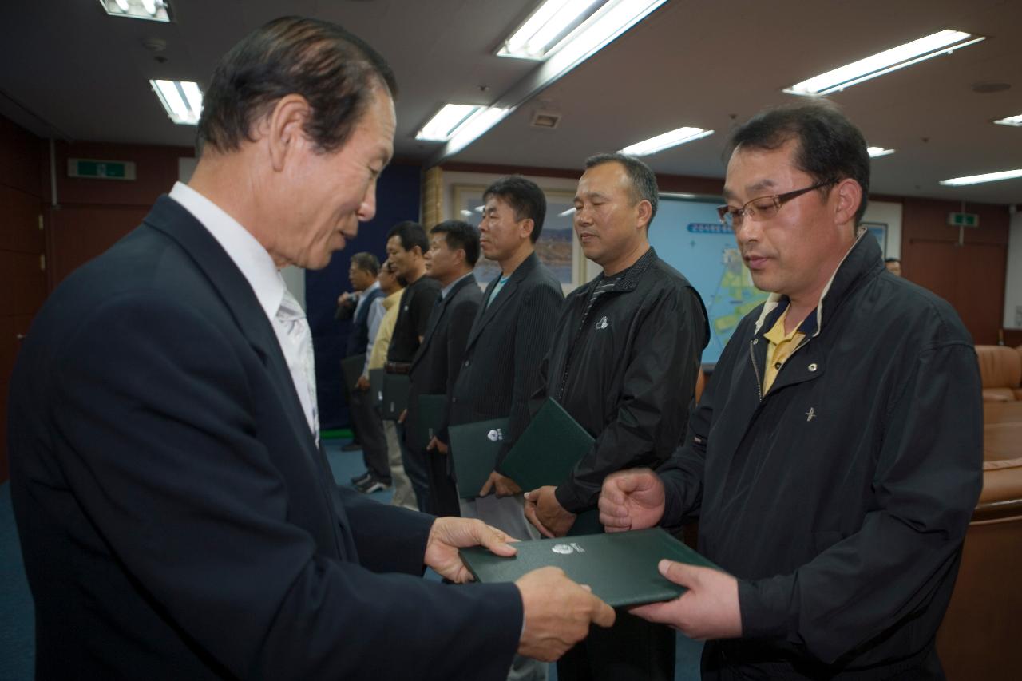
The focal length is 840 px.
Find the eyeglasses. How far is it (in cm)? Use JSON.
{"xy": [762, 206], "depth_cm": 118.6}
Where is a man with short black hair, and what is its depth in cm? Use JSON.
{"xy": [233, 426], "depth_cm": 74.7}
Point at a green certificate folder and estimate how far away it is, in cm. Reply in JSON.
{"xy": [595, 564], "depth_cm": 105.7}
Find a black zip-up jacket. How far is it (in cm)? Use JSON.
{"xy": [837, 481], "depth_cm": 103.9}
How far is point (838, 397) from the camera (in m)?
1.039
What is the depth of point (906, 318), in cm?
101.2
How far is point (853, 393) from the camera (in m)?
1.030
